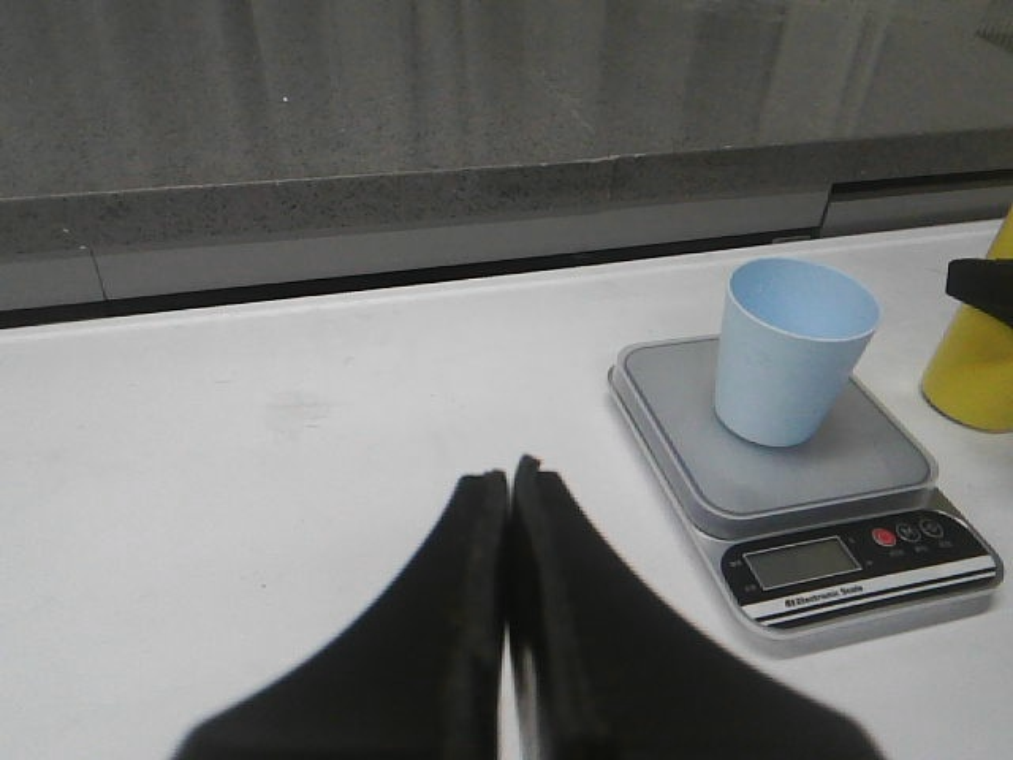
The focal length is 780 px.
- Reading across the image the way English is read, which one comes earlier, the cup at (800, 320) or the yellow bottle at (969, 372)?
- the cup
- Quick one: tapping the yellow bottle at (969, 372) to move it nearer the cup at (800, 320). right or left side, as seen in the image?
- right
